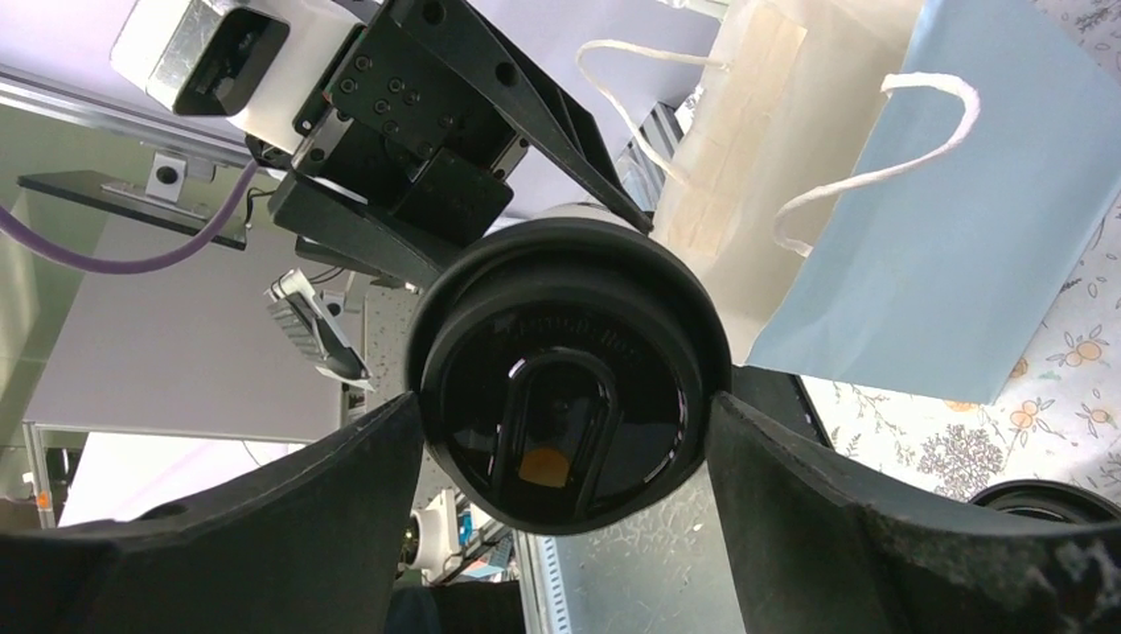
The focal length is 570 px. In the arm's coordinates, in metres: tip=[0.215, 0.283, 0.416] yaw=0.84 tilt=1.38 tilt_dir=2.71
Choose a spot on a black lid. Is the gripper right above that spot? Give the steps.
Black lid: pixel (570, 377)
Where the gripper would land: (563, 393)
Offset right in the picture ~ 0.011 m
Offset up in the picture ~ 0.002 m
Picture right, in the arm's axes = (cos(yaw), sin(yaw)) = (cos(0.84), sin(0.84)) = (0.667, 0.745)
Picture up, in the arm's axes = (-sin(yaw), cos(yaw)) = (-0.745, 0.667)
Move = offset right * picture right + offset up * picture up = 0.011 * (0.667, 0.745) + 0.002 * (-0.745, 0.667) = (0.006, 0.010) m
Target = tip + move = (0.215, 0.283) + (0.006, 0.010) = (0.221, 0.293) m
Length of the move = sqrt(0.006**2 + 0.010**2) = 0.012 m
Lined up (within 0.02 m)? 0.012 < 0.02, so yes
